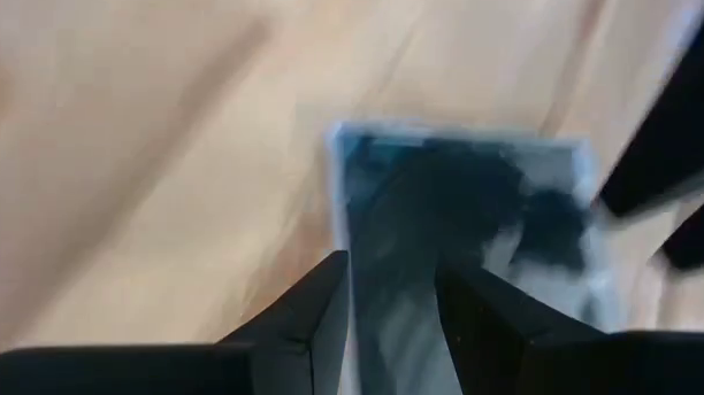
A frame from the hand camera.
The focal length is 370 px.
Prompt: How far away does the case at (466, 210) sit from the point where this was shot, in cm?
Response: 15.1 centimetres or so.

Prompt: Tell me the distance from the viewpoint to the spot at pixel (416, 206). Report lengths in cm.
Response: Looks like 14.3 centimetres.

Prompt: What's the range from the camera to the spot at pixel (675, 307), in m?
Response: It's roughly 0.186 metres from the lens.

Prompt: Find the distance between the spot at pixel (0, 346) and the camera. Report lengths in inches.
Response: Close to 3.8 inches.

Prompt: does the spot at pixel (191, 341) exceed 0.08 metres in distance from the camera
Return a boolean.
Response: True

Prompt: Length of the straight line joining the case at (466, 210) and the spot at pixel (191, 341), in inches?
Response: Roughly 4.3 inches.

